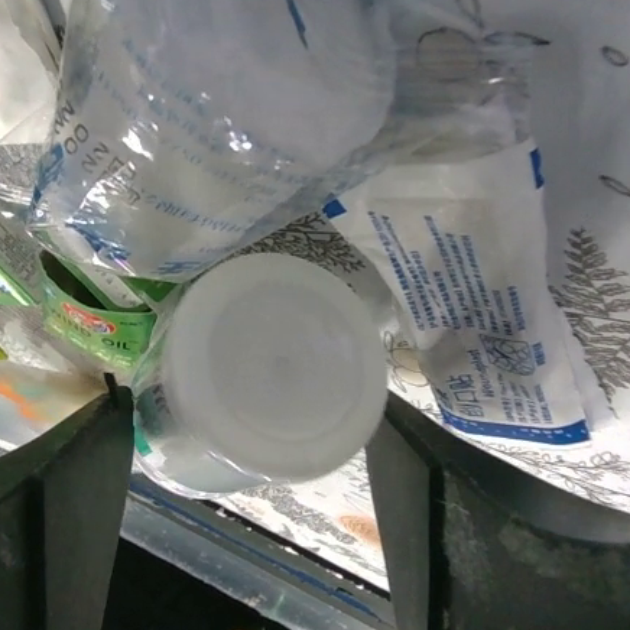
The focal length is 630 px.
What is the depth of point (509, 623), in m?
0.065
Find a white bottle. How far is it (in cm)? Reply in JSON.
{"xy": [260, 377], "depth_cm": 9.9}
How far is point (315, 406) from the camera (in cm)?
10.0
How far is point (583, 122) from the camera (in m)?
0.079
